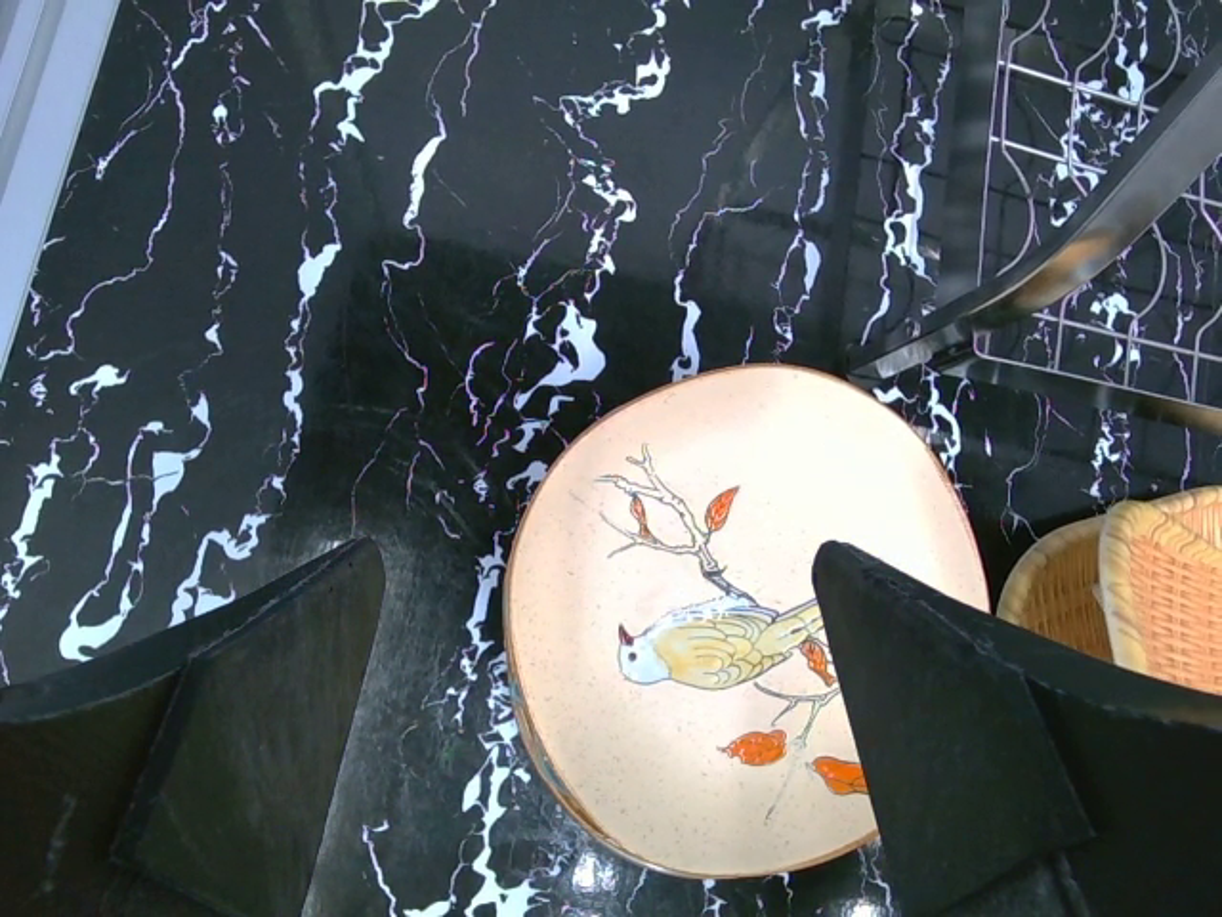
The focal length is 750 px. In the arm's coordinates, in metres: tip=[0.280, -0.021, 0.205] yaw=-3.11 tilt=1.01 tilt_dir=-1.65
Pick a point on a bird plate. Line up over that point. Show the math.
Bird plate: at (680, 707)
Going straight down, the gripper lands at: (543, 564)
Error right in the picture: about 0.059 m
Error up in the picture: about -0.057 m
Picture right, in the arm's axes = (cos(yaw), sin(yaw)) = (cos(-3.11), sin(-3.11)) = (-1.000, -0.032)
Picture up, in the arm's axes = (-sin(yaw), cos(yaw)) = (0.032, -1.000)
Move = error right * picture right + error up * picture up = 0.059 * (-1.000, -0.032) + (-0.057) * (0.032, -1.000) = (-0.061, 0.055) m
Target = tip + move = (0.280, -0.021) + (-0.061, 0.055) = (0.219, 0.034) m
Length of the move = sqrt((-0.061)^2 + 0.055^2) = 0.082 m
Lined up to begin with (within 0.02 m)? 0.082 >= 0.02, so no
